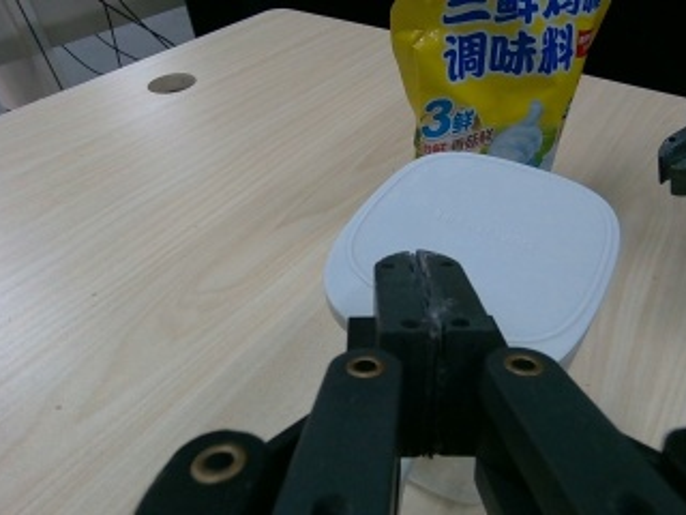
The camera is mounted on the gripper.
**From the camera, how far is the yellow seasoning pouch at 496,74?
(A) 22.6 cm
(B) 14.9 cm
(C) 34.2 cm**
(A) 22.6 cm

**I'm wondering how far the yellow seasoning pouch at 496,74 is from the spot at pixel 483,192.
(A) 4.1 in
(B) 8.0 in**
(A) 4.1 in

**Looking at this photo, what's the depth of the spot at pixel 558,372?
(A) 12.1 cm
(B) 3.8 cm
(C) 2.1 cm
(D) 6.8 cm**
(D) 6.8 cm

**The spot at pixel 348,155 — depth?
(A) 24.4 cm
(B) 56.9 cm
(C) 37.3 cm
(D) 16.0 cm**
(C) 37.3 cm

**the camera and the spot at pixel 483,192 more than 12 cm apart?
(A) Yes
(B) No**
(A) Yes

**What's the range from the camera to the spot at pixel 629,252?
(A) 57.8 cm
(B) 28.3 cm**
(B) 28.3 cm

